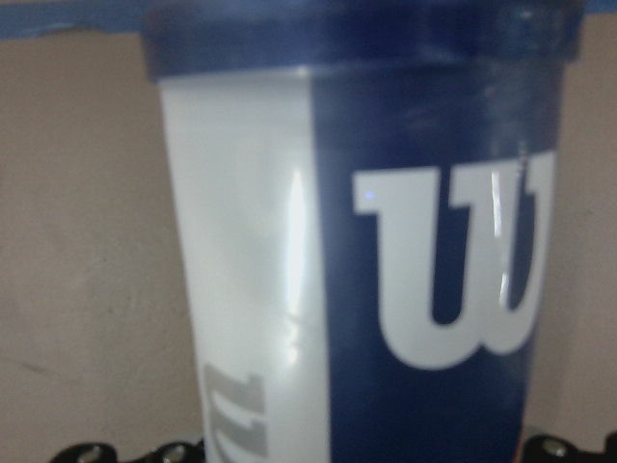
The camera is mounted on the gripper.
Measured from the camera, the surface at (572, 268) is 0.16 m away.
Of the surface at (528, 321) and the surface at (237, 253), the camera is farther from the surface at (528, 321).
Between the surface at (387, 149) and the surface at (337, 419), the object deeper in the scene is the surface at (337, 419).
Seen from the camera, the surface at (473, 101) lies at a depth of 0.12 m.
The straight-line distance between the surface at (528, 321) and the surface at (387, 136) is 0.10 m.
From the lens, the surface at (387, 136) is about 0.11 m away.
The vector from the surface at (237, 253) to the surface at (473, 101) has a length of 0.08 m.
